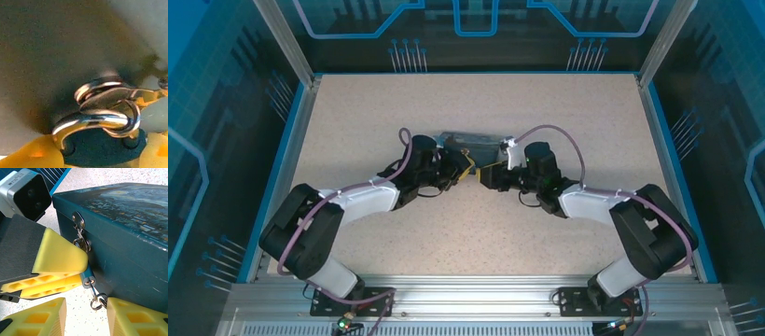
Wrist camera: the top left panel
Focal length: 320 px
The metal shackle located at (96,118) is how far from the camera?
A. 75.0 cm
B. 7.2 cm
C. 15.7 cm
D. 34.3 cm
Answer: B.
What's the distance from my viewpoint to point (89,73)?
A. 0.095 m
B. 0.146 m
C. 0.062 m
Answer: C.
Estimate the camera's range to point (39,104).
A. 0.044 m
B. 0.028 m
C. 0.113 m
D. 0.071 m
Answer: D.
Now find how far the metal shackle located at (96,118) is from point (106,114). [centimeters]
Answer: 0.2 cm
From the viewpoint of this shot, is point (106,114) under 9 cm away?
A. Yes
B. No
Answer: A.
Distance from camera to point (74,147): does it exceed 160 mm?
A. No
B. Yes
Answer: A.
